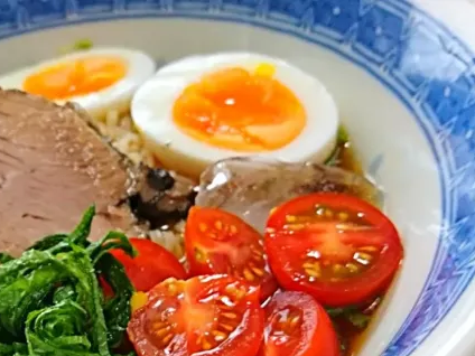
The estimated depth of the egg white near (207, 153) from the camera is 0.33 meters.
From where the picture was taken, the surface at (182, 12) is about 0.36 meters away.
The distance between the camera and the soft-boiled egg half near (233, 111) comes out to 0.34 meters.
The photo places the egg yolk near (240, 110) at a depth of 0.34 meters.
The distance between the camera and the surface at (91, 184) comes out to 0.32 meters.
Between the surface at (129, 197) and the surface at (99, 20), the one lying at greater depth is the surface at (99, 20).
